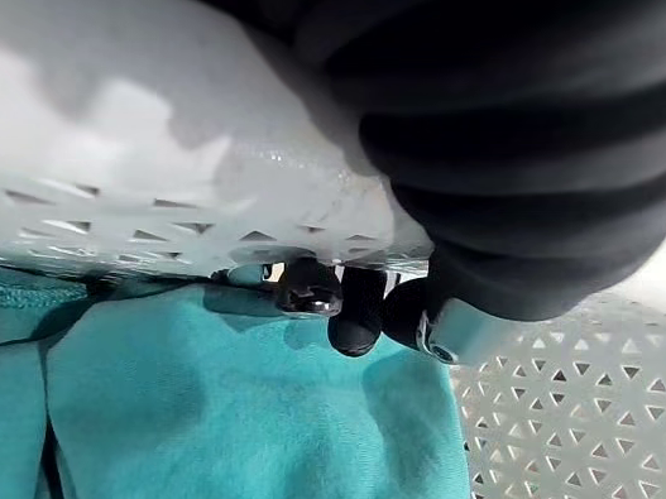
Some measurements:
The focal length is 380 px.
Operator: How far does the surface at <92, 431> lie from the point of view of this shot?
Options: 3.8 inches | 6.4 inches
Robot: 3.8 inches
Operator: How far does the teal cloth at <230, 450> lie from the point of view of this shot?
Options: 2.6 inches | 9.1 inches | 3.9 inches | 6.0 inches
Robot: 3.9 inches
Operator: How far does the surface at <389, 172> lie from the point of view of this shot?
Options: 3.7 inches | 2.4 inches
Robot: 2.4 inches
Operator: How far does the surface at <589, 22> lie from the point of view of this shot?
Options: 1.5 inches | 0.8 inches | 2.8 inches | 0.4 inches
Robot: 1.5 inches
